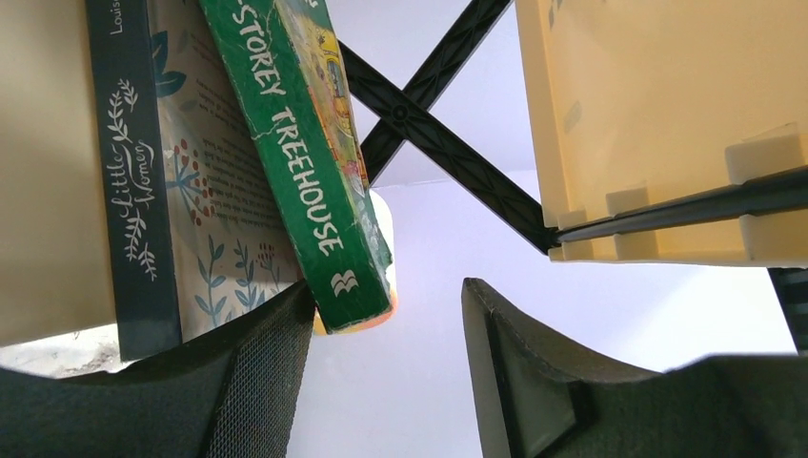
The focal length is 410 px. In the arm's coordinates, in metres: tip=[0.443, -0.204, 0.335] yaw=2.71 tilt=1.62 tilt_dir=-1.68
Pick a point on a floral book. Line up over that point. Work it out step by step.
Floral book: pixel (200, 247)
Where the gripper would land: (387, 285)
Gap right in the image ~ -0.025 m
Gap up in the image ~ 0.002 m
Image right, in the arm's axes = (cos(yaw), sin(yaw)) = (cos(2.71), sin(2.71)) = (-0.908, 0.418)
Image up, in the arm's axes = (-sin(yaw), cos(yaw)) = (-0.418, -0.908)
Move = gap right * image right + gap up * image up = -0.025 * (-0.908, 0.418) + 0.002 * (-0.418, -0.908) = (0.022, -0.012) m
New position = tip + move = (0.443, -0.204) + (0.022, -0.012) = (0.465, -0.216) m
Length of the move = sqrt(0.022**2 + (-0.012)**2) = 0.025 m
Lined up already (within 0.02 m)? 0.025 >= 0.02, so no
